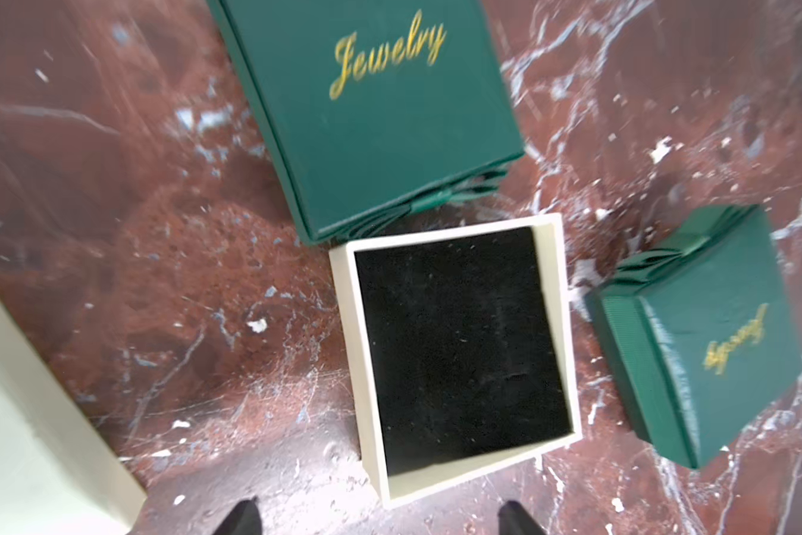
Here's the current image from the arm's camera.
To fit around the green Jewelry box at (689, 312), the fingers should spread 8.7 cm.
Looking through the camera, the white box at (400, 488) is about 14.1 cm away.
